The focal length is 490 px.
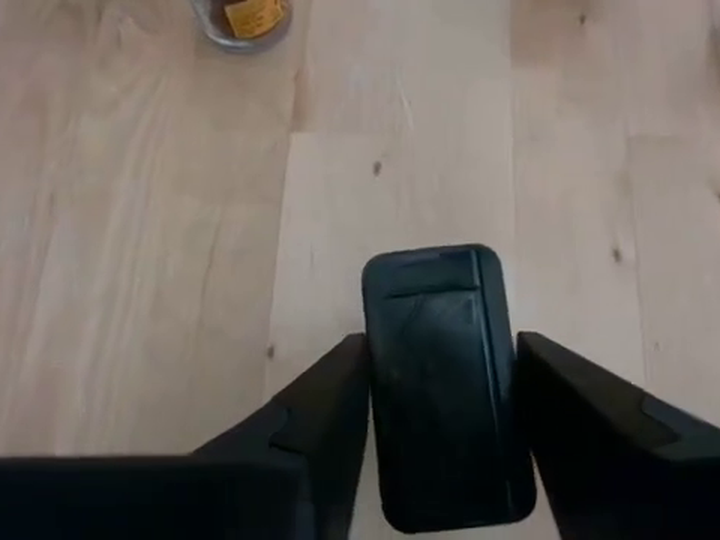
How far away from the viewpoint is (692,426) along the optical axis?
0.201 feet

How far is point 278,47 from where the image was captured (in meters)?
0.219

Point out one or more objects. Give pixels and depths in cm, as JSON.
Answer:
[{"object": "dark grey boxy spice", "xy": [440, 374], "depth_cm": 9.8}]

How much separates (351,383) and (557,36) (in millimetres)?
199

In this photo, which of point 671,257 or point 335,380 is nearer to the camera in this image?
point 335,380

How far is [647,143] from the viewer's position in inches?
7.62

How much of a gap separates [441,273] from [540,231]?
0.102m

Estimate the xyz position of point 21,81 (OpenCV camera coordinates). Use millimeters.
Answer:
(-149, -83, 224)

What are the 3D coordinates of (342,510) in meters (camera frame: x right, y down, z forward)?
(-0.003, 0.039, 0.079)

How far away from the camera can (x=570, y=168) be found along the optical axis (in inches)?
7.61

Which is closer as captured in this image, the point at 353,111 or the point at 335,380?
the point at 335,380

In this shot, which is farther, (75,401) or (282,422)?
(75,401)

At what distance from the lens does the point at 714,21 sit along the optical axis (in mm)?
206

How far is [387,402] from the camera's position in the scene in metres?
0.099

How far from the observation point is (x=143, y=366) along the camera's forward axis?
18.7 centimetres

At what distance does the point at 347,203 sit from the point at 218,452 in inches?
5.76

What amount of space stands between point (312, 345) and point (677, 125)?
176 mm

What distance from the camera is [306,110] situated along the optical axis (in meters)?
0.210
